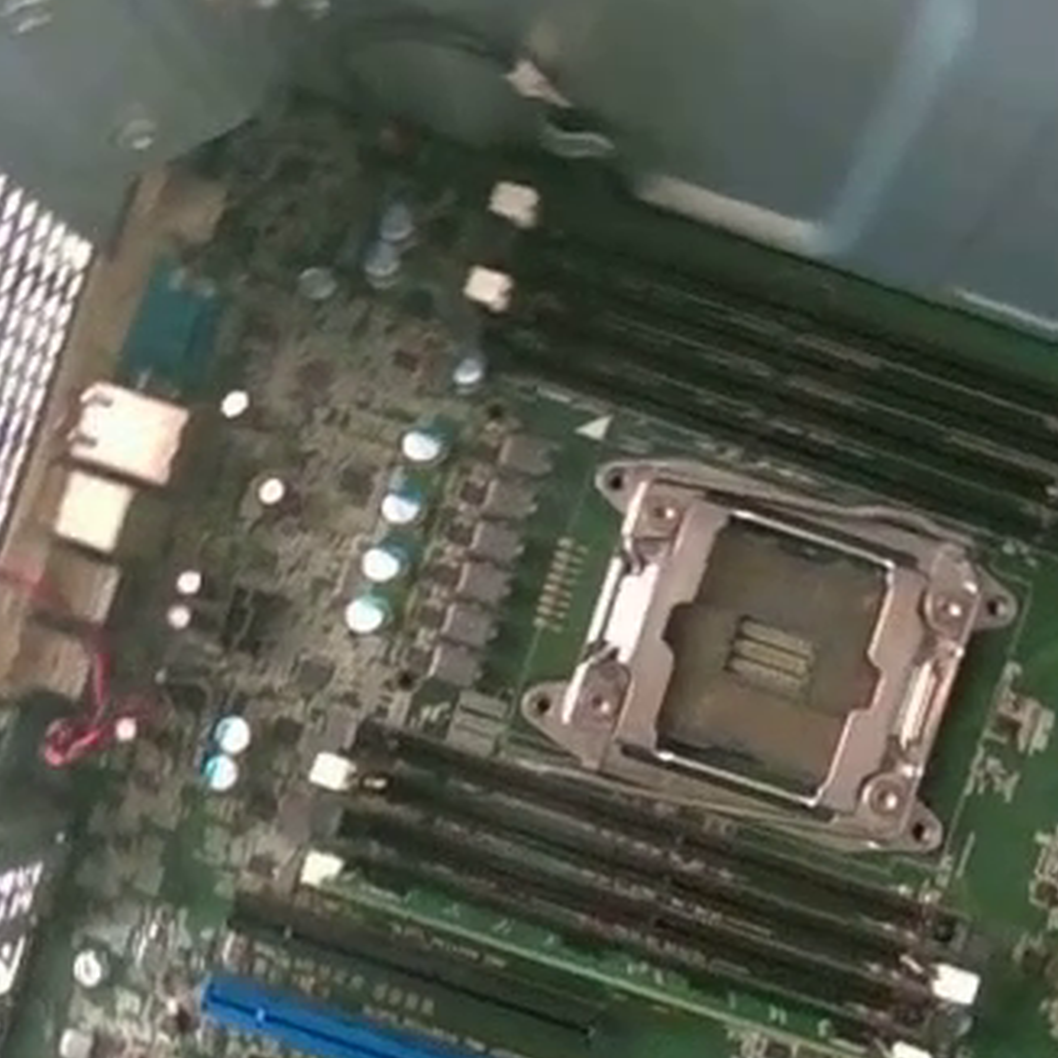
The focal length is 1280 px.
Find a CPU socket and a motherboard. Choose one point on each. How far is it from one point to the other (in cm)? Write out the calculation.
CPU socket: pixel (774, 651), depth ≈ 30.4 cm
Motherboard: pixel (687, 658), depth ≈ 30.2 cm
Offset across the image ≈ 2.1 cm
Depth offset = 30.4 - 30.2 = 0.2 cm
Distance = √(offset across the image² + depth offset²) = √(2.1² + 0.2²) = 2.1 cm
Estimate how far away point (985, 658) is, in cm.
30.6
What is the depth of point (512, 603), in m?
0.306
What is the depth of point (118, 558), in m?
0.292
